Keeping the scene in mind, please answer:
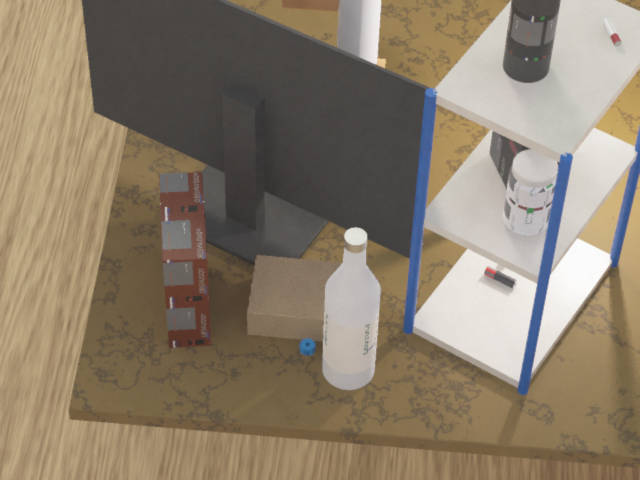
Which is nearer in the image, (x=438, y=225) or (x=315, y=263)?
(x=438, y=225)

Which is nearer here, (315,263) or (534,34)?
(534,34)

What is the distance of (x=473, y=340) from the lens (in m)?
2.645

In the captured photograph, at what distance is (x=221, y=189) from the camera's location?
2827 mm

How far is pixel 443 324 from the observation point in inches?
104.82

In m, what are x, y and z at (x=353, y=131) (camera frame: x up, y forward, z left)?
(0.152, 2.529, -0.047)

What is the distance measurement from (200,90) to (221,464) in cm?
117.0

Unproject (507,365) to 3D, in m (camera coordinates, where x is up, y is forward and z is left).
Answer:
(-0.181, 2.618, -0.271)

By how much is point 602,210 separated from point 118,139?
1.622 metres

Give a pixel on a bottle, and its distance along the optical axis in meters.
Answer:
(351,317), 2.470 meters

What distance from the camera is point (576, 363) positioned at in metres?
2.642

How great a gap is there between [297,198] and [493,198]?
345 mm

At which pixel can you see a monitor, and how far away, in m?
(262, 121), 2.612 m

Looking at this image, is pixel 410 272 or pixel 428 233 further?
pixel 428 233

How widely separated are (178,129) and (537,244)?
61.6 centimetres

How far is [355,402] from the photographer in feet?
8.498

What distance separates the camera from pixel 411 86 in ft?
7.871

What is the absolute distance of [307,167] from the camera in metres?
2.643

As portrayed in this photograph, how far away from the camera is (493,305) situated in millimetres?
2687
